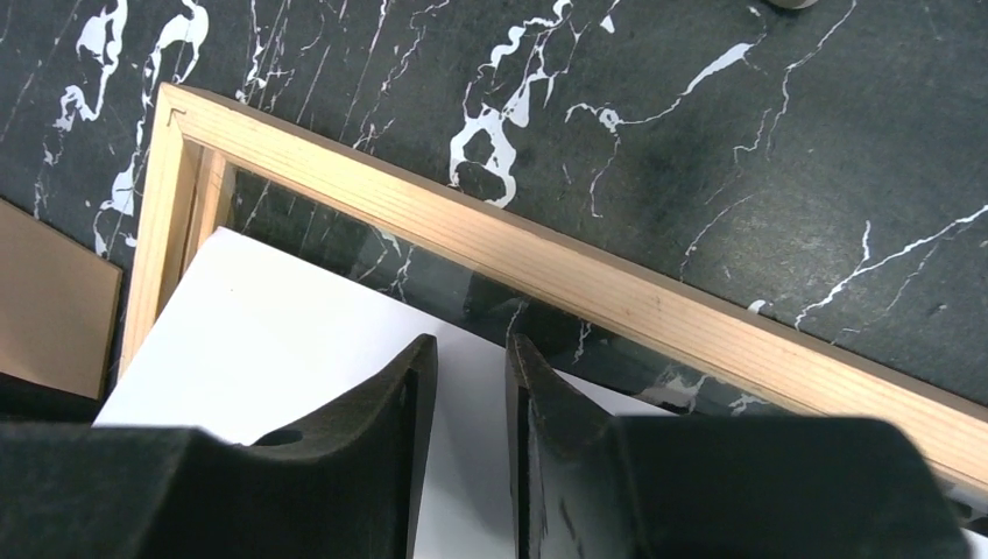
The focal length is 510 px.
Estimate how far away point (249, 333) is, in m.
0.17
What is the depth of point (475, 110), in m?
0.16
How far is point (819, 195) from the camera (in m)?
0.13
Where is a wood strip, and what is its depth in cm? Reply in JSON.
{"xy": [173, 163], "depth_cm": 17.4}
